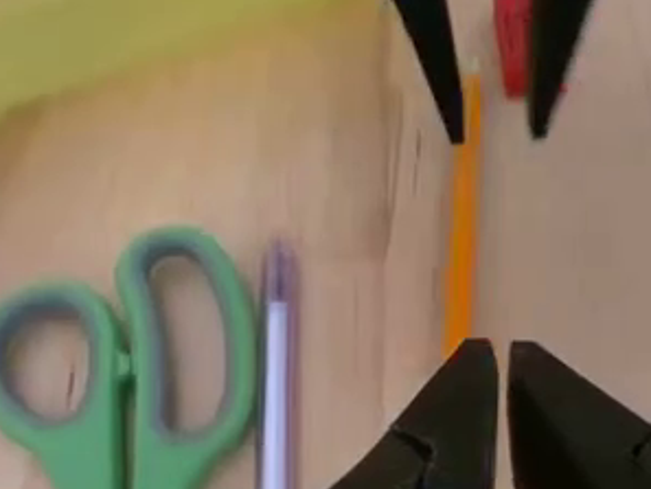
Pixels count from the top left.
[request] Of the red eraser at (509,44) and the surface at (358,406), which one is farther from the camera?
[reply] The red eraser at (509,44).
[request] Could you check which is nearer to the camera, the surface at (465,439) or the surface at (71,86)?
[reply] The surface at (465,439).
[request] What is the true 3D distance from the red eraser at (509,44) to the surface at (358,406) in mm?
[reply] About 144 mm.
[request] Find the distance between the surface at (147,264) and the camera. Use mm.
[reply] About 217 mm.
